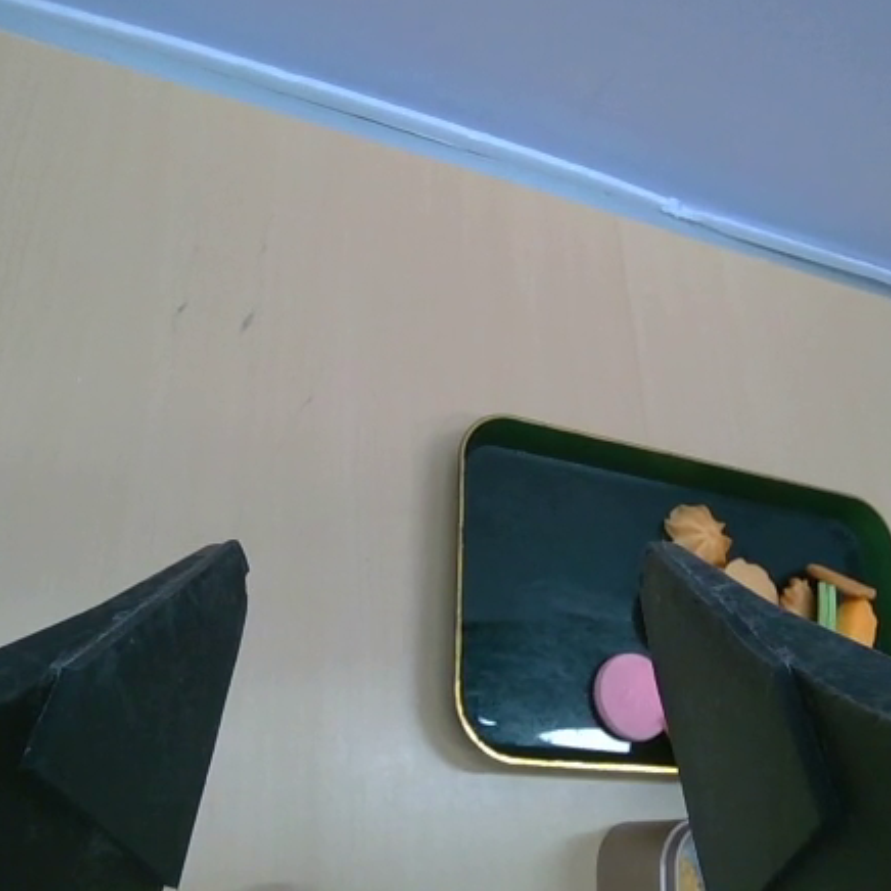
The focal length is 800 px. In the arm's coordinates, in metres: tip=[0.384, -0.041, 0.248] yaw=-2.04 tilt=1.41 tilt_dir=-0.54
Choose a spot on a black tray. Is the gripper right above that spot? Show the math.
Black tray: pixel (560, 507)
Going straight down, the gripper lands at: (245, 752)
Offset right in the picture ~ 0.157 m
Offset up in the picture ~ 0.141 m
Picture right, in the arm's axes = (cos(yaw), sin(yaw)) = (cos(-2.04), sin(-2.04)) = (-0.452, -0.892)
Picture up, in the arm's axes = (-sin(yaw), cos(yaw)) = (0.892, -0.452)
Move = offset right * picture right + offset up * picture up = 0.157 * (-0.452, -0.892) + 0.141 * (0.892, -0.452) = (0.055, -0.204) m
New position = tip + move = (0.384, -0.041) + (0.055, -0.204) = (0.439, -0.245) m
Length of the move = sqrt(0.055**2 + (-0.204)**2) = 0.211 m
Lined up (within 0.02 m)? 0.211 >= 0.02, so no
